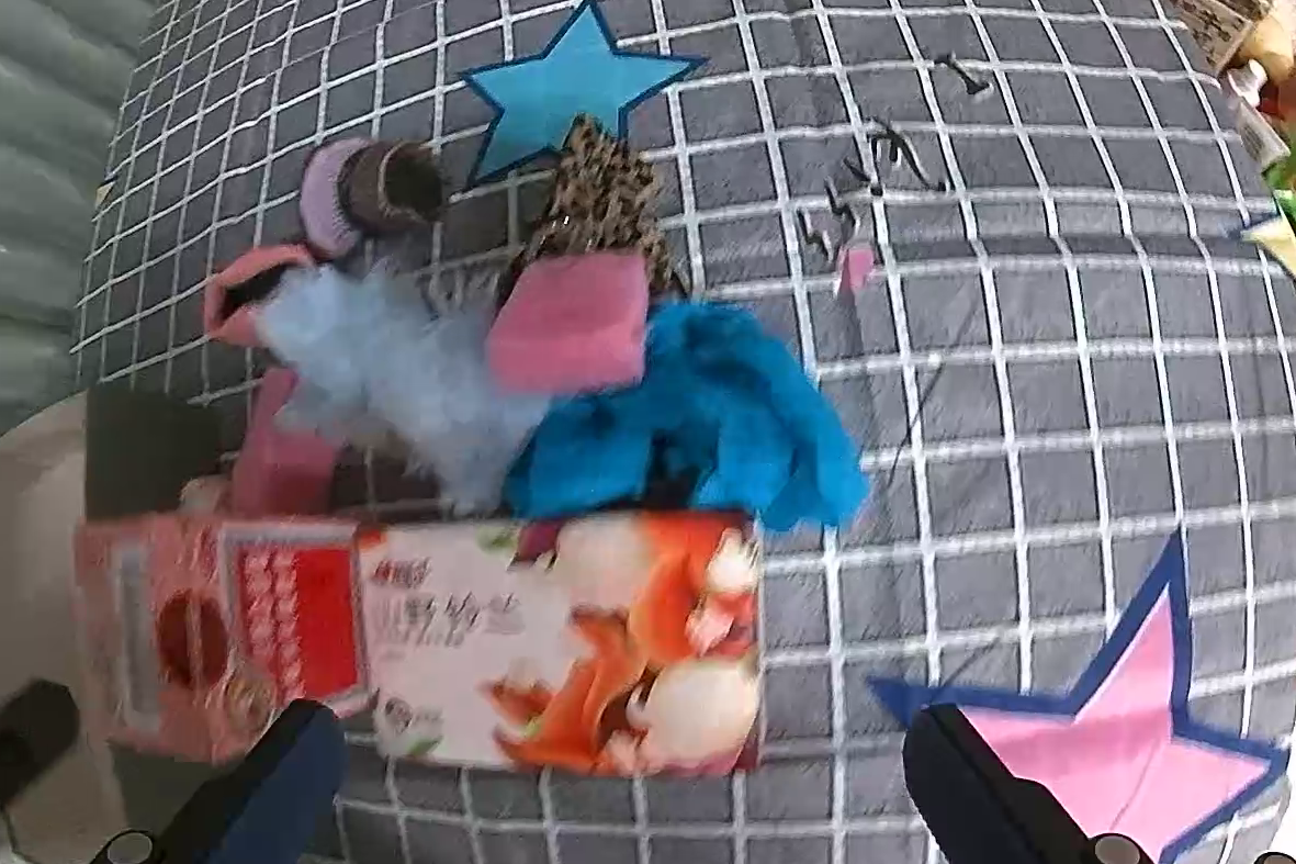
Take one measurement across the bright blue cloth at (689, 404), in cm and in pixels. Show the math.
Actual size ≈ 7.4 cm
Edges: (684, 510), (695, 300)
Size in the image = √((695 − 684)² + (510 − 300)²) = 210 px
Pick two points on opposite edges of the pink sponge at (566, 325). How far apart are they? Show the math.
Actual size ≈ 4.7 cm
Edges: (488, 334), (646, 316)
Size in the image = √((646 − 488)² + (334 − 316)²) = 159 px
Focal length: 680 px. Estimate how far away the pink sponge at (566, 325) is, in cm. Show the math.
Distance = focal length × actual size ÷ size in the image = 680 × 4.7 ÷ 159 = 20.1 cm
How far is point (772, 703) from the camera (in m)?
0.263
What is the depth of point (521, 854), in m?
0.281
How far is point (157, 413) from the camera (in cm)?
29.4
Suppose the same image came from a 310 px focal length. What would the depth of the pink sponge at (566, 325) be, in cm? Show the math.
Distance = focal length × actual size ÷ size in the image = 310 × 4.7 ÷ 159 = 9.2 cm
